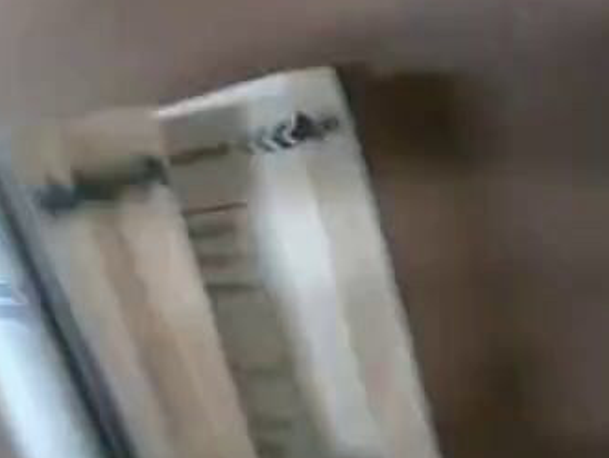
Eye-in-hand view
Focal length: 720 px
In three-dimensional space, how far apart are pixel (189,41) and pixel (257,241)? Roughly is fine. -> 6 cm
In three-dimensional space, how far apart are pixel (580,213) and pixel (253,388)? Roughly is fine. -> 8 cm
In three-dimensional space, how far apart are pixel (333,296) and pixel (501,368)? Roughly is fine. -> 4 cm
